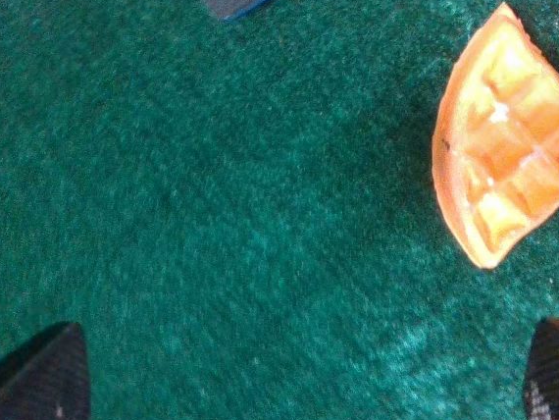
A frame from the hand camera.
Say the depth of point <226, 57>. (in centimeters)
27.8cm

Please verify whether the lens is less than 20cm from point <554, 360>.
yep

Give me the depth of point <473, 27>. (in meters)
0.266m

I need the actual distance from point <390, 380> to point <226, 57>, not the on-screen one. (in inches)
7.1in

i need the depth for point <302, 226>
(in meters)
0.292m

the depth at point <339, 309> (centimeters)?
29.9cm

